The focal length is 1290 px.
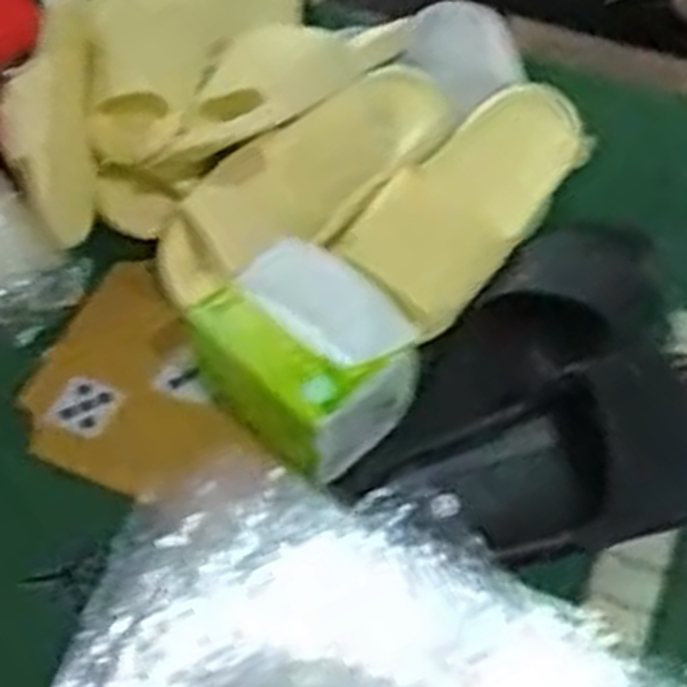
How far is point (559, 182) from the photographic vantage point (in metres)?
0.98

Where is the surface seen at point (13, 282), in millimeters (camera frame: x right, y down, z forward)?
(-244, -44, 941)

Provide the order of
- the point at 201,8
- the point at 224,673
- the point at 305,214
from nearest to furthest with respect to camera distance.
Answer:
1. the point at 224,673
2. the point at 305,214
3. the point at 201,8

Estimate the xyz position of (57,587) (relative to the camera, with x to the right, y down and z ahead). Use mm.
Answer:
(-179, 153, 814)

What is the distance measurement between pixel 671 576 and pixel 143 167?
464mm

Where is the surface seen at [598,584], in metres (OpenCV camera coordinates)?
(0.156, 0.147, 0.832)

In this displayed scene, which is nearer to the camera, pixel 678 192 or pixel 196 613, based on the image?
pixel 196 613

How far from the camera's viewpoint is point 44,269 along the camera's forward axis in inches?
37.57

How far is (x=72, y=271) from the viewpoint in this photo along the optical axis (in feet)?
3.14

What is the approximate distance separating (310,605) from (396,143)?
1.122ft

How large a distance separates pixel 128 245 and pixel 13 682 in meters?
0.34

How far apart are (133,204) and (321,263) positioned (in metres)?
0.18

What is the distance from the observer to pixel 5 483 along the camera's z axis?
0.87m

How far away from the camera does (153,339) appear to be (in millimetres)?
922

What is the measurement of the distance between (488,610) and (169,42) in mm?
583

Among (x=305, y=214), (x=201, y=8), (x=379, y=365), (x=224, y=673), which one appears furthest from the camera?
(x=201, y=8)

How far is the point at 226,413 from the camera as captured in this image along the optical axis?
2.940 feet

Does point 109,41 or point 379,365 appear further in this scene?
point 109,41

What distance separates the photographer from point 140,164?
3.163ft

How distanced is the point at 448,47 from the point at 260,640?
52.2cm

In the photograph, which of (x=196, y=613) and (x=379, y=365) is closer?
(x=196, y=613)

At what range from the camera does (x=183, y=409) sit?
2.965 ft

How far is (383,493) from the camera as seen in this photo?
0.80 metres
